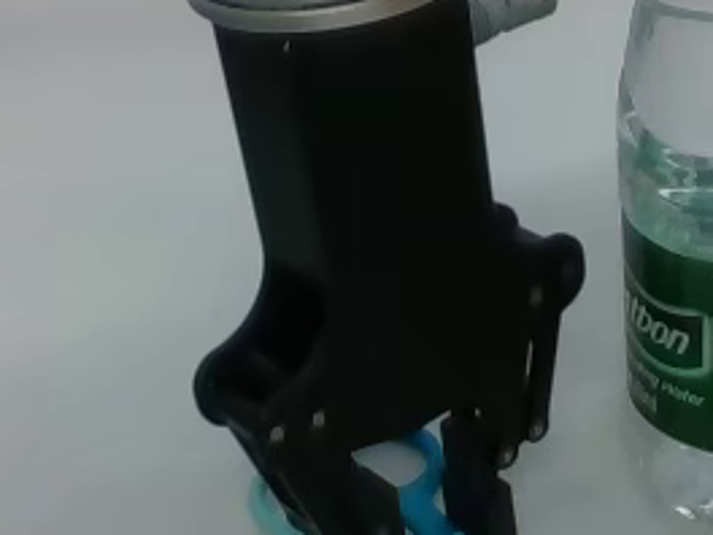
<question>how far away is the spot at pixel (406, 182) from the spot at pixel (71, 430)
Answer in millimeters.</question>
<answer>About 182 millimeters</answer>
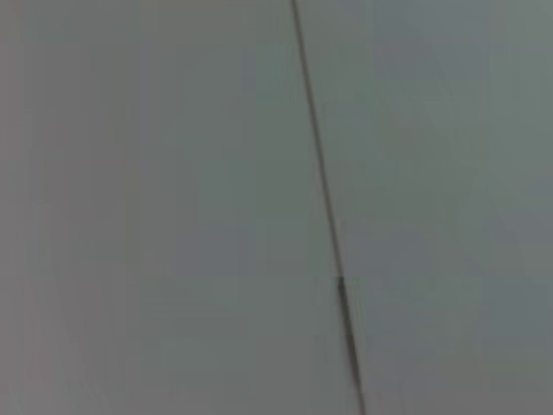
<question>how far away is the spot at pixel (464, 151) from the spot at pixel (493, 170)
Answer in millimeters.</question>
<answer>About 14 millimeters</answer>
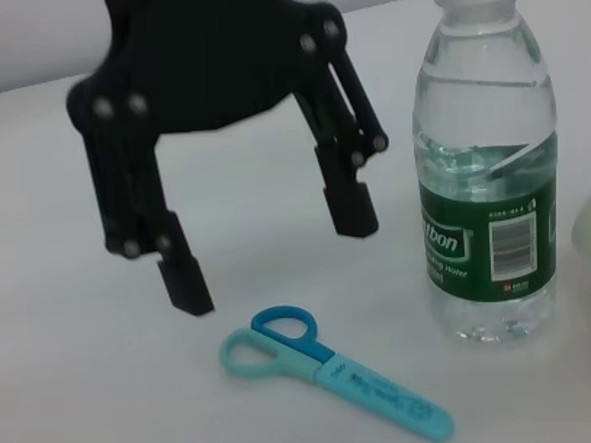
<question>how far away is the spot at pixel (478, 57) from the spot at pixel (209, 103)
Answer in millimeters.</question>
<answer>About 136 millimeters</answer>
